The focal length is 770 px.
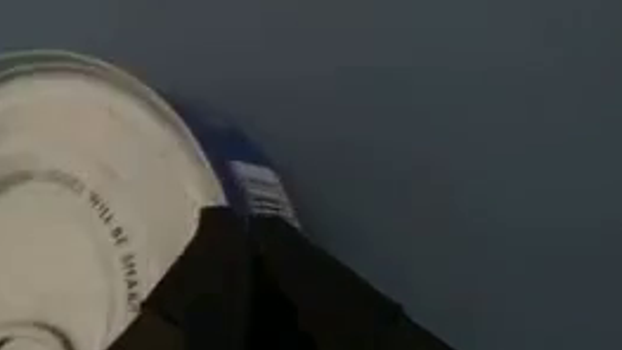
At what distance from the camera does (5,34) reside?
172 mm

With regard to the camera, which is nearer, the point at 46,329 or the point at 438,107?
the point at 46,329

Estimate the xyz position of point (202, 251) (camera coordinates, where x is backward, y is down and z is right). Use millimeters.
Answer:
(-91, 9, -13)

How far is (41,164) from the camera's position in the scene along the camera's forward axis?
5.15 inches

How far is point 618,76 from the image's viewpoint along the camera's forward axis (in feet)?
0.493

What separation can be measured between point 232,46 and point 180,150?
0.145ft

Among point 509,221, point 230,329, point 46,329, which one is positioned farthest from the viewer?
point 509,221

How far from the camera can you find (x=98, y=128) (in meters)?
0.129

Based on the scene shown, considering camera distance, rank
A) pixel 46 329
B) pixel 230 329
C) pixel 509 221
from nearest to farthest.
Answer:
pixel 230 329, pixel 46 329, pixel 509 221

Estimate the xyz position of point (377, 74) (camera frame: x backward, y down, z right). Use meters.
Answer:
(-0.157, -0.020, 0.013)

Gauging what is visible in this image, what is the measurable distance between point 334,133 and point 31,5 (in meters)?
0.078

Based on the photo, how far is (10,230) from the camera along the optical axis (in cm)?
13.2

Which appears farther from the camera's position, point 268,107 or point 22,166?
point 268,107

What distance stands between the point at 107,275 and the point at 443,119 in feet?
0.234

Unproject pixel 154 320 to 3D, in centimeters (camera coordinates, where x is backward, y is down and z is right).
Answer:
(-7.2, 1.4, -1.5)

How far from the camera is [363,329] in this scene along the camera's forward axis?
0.074m

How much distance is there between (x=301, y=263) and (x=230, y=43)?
84mm

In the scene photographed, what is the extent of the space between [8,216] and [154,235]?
2.9cm

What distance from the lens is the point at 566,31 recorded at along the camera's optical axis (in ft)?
0.500

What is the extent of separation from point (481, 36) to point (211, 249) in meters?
0.085

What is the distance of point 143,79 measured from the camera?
6.51 inches

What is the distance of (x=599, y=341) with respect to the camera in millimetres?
147

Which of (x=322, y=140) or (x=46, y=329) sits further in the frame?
(x=322, y=140)
